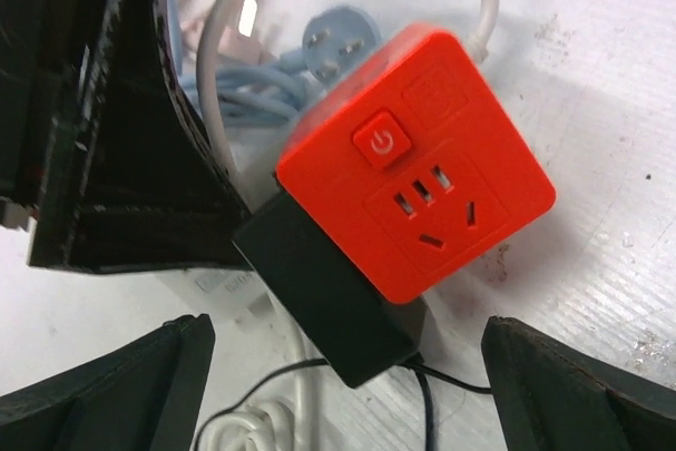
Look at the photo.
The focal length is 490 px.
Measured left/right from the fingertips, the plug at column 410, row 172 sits 1.8 cm right.
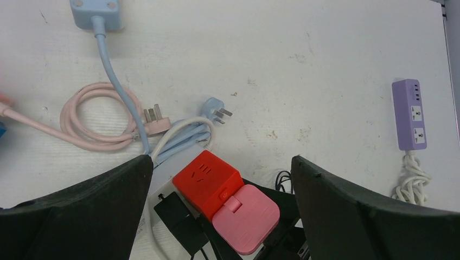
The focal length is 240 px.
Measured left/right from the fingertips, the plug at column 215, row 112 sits 1.6 cm left.
